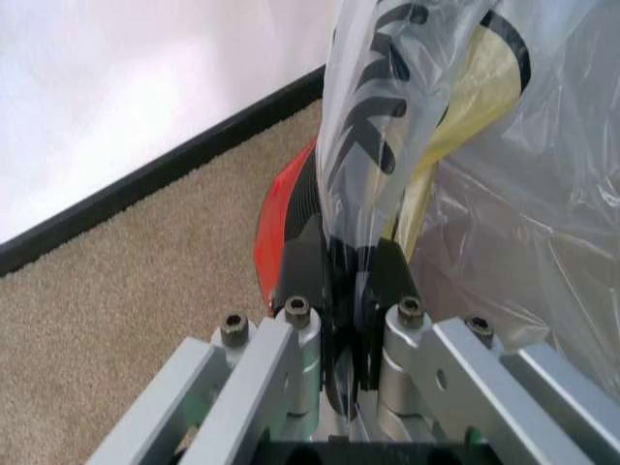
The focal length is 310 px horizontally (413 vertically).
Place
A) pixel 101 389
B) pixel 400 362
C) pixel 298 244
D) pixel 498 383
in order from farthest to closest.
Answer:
pixel 101 389, pixel 298 244, pixel 400 362, pixel 498 383

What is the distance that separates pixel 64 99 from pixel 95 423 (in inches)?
12.42

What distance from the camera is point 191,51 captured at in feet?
1.249

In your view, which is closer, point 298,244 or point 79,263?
point 298,244

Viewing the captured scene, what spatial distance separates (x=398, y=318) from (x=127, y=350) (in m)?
0.471

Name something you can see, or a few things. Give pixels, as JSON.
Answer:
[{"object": "trash bin", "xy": [291, 228]}]

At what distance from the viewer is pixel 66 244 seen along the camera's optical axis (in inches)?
19.78

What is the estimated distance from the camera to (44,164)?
399 mm

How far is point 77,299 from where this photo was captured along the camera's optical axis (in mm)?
475

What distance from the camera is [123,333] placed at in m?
0.456

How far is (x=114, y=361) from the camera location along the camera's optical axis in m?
0.445

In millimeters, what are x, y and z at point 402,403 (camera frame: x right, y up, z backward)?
(28, -37, -93)

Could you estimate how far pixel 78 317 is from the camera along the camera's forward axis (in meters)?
0.468

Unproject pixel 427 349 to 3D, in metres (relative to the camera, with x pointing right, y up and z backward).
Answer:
(0.030, -0.021, -0.079)

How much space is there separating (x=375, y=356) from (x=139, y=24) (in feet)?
1.203

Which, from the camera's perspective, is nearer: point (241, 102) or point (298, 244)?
point (298, 244)

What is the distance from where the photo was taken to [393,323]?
8.8 centimetres

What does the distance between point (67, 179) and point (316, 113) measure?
37.4cm
